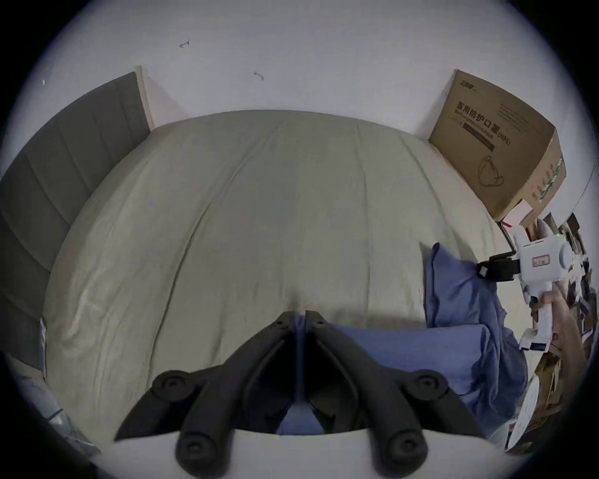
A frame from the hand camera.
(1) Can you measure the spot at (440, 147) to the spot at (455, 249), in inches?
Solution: Roughly 29.7 in in a straight line.
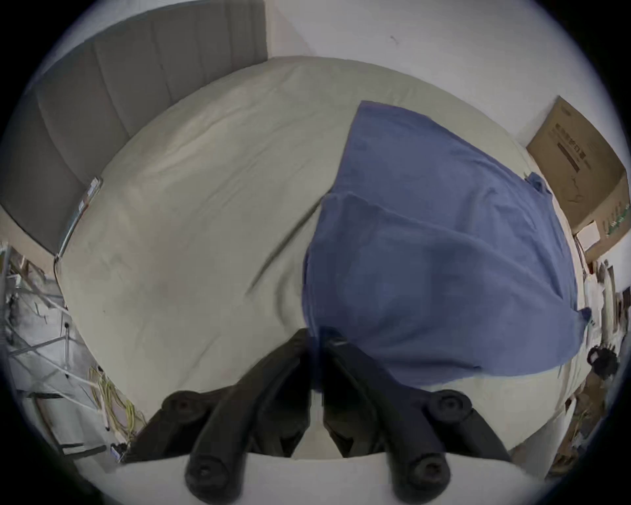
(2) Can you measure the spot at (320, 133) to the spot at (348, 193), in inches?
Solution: Roughly 3.7 in in a straight line.
